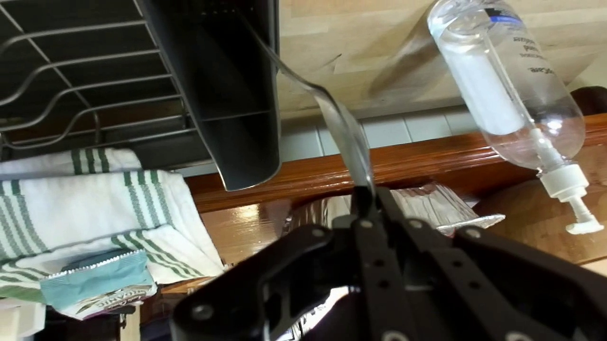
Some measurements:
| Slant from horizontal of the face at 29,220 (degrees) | 37 |
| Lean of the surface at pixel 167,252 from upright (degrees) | 89 |
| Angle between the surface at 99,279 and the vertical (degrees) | 31 |
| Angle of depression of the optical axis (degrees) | 26 |
